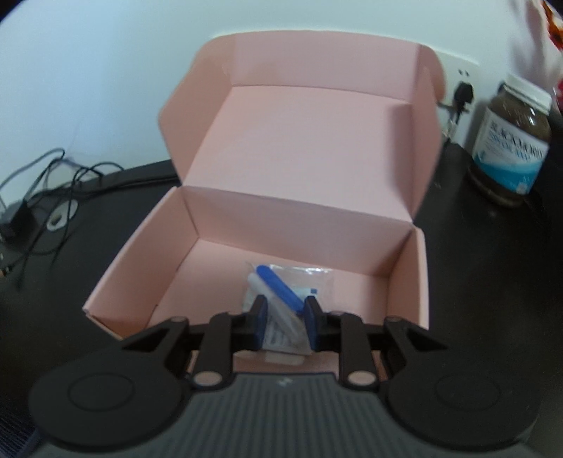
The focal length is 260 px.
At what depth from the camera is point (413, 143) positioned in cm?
15.9

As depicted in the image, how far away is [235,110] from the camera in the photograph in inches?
7.47

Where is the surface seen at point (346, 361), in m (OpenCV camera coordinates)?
(0.017, 0.033, 0.064)

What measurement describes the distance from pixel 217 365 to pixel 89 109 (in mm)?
405

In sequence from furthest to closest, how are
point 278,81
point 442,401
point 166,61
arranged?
point 166,61 → point 278,81 → point 442,401

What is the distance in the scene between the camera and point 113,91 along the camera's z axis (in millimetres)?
260

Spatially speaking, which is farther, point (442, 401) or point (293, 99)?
point (293, 99)

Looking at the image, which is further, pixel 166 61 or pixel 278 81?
pixel 166 61

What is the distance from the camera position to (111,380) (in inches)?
1.74

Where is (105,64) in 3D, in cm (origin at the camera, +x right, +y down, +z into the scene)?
(-24.1, -23.8, 22.8)

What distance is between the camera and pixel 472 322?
0.514 ft

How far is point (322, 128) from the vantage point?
0.582ft

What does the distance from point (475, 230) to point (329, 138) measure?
0.190 m

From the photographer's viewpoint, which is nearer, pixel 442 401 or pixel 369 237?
pixel 442 401

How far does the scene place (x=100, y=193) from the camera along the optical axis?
0.293m

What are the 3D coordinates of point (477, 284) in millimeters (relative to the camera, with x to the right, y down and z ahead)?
(171, 39, 179)

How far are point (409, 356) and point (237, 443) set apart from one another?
5.0 cm

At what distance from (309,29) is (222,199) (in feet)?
0.846

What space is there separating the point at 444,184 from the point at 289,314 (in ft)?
0.875

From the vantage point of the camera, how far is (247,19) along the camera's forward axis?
23.1 centimetres

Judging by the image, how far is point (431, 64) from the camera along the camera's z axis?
0.445ft

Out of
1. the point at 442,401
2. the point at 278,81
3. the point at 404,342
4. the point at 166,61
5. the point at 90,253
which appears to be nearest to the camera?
the point at 442,401

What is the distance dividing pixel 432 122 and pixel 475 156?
8.77 inches
